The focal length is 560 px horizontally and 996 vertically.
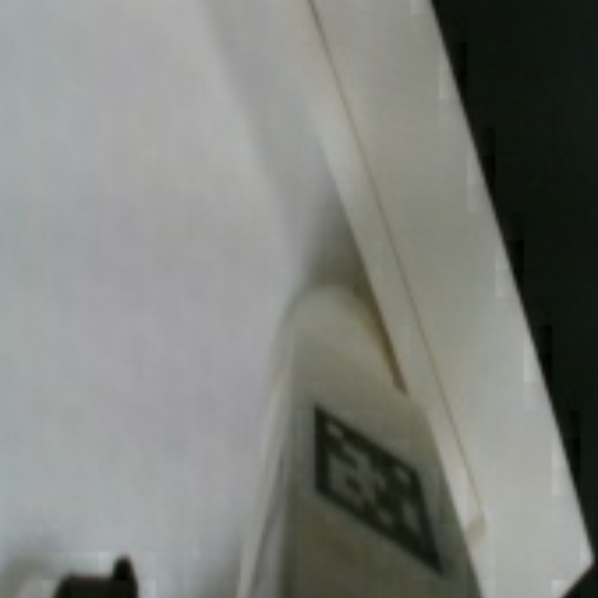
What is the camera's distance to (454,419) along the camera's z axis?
0.419 feet

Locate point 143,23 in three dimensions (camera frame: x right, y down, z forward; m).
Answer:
(-0.038, -0.038, 0.139)

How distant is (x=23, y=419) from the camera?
0.508ft

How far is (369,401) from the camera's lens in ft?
0.36

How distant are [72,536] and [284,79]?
0.09 m

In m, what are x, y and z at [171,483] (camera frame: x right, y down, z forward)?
(-0.035, 0.029, 0.157)

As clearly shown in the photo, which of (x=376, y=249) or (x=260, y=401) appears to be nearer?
(x=376, y=249)

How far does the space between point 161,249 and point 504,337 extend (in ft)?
0.28

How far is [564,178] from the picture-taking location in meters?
0.15

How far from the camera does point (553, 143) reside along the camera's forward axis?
146 mm

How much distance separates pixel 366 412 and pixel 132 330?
7.3cm

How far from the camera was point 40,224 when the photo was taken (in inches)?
5.78

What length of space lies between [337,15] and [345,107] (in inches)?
0.41

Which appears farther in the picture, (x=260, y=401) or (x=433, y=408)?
(x=260, y=401)

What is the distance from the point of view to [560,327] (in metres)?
0.15

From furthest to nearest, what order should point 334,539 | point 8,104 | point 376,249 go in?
point 8,104 → point 376,249 → point 334,539

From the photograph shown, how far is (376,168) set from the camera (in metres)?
0.12

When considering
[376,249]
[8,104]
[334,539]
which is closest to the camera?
[334,539]

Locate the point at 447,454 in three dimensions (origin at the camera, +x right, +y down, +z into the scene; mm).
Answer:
(35, 21, 130)

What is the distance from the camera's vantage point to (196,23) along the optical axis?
13.9 cm

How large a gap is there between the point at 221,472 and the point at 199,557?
1.6 centimetres
